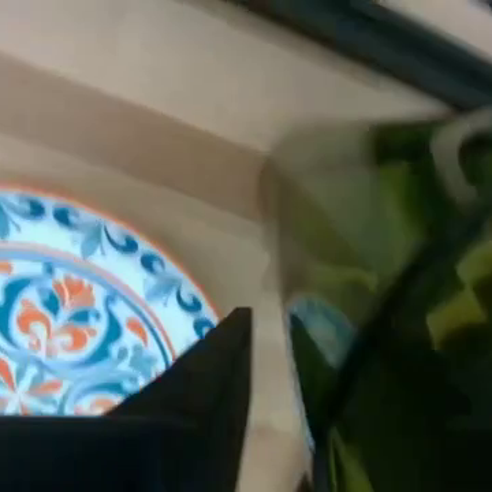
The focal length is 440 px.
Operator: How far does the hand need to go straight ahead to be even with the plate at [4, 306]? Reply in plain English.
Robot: Along where the gripper points, the separation between its tips and the plate is 73 millimetres.
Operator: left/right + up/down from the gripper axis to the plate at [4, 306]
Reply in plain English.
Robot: In the end effector's frame, pointing the fingers straight at the plate at [4, 306] calls for a shift of 118 millimetres to the left and 34 millimetres down.
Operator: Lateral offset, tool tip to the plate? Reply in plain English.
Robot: With respect to the gripper tips, the lateral displacement of the plate is 118 millimetres to the left.
